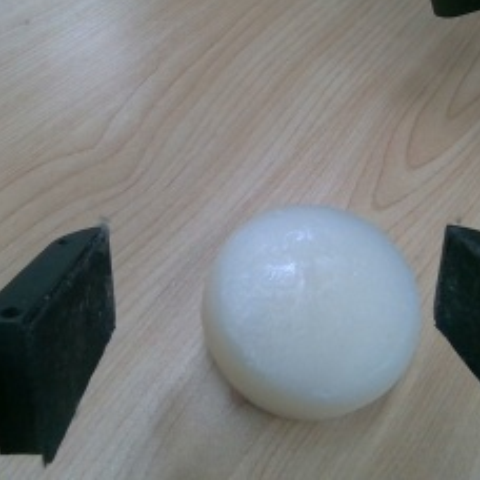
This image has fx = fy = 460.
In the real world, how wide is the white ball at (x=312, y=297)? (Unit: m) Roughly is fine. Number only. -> 0.06
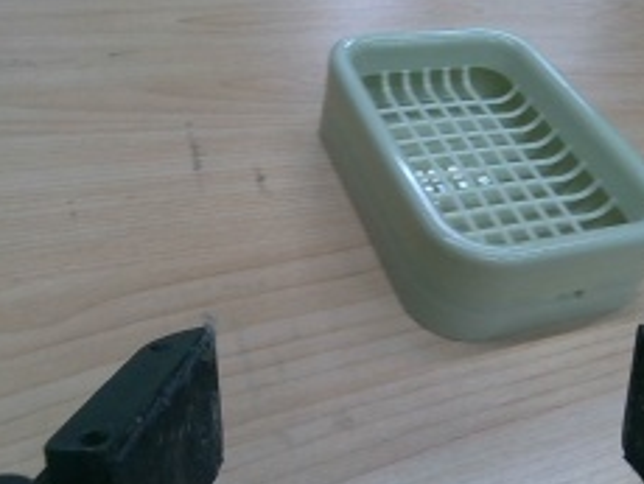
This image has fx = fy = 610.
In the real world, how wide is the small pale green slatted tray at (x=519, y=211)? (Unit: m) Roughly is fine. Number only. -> 0.09
